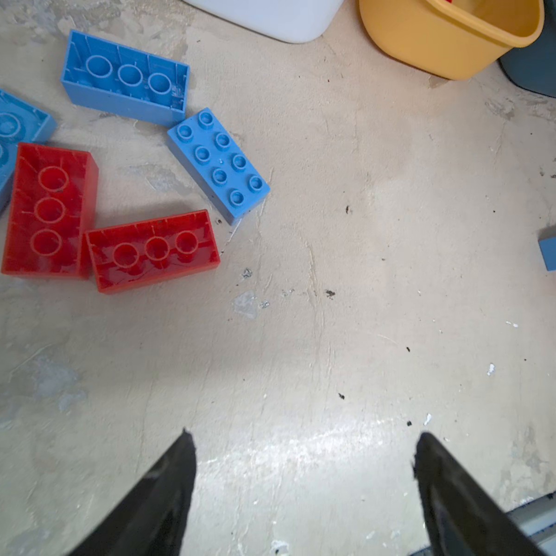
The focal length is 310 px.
**How far does the camera sit from the red lego at (55, 174)? Give it in inches.**
The red lego at (55, 174) is at a depth of 6.7 inches.

**Which way is the red lego at (55, 174), left or right of the gripper jaws?**
Horizontally, the red lego at (55, 174) is offset from the gripper to the left.

**Up or down, and how much, to bring the fingers in line with the red lego at (55, 174) in the wrist camera picture? Give it in inches.**
Aligning the fingers with the red lego at (55, 174), as seen in the wrist camera, takes a vertical move of 2.1 inches up.

